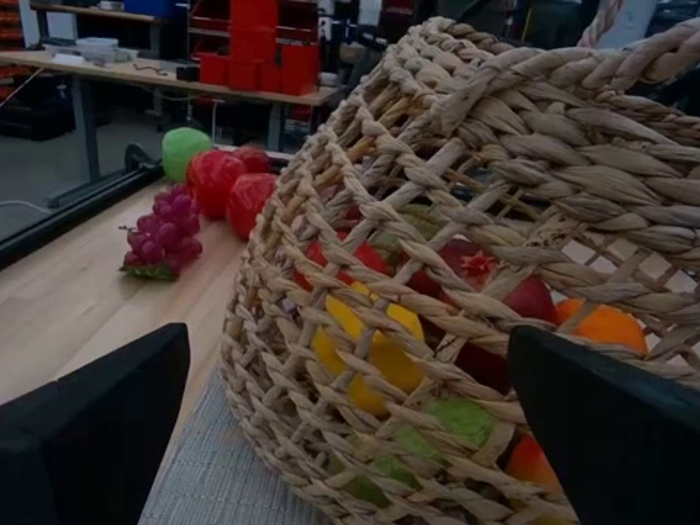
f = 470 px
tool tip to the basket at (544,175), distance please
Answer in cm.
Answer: 8 cm
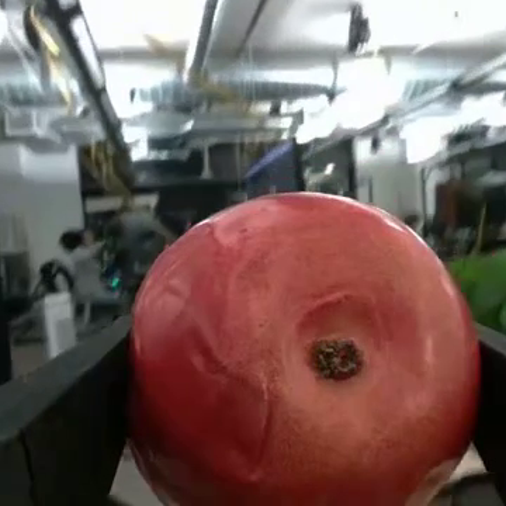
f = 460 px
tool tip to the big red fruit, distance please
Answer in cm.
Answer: 3 cm
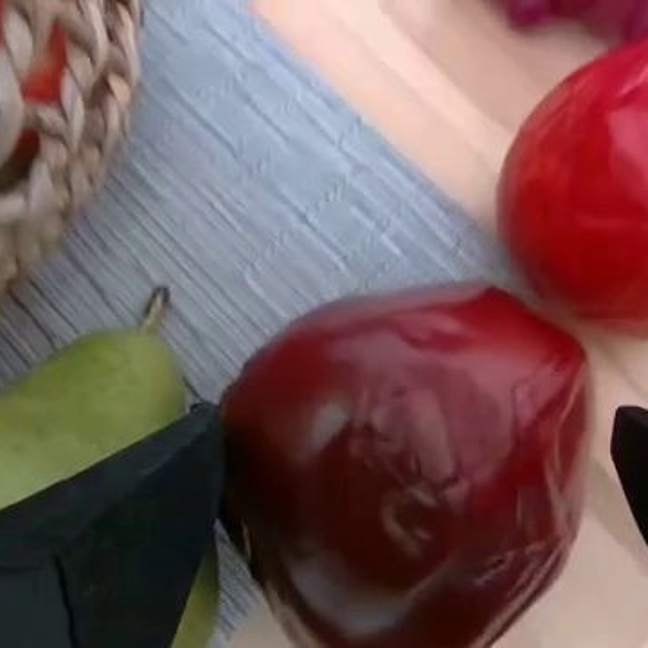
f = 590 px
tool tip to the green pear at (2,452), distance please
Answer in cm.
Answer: 8 cm
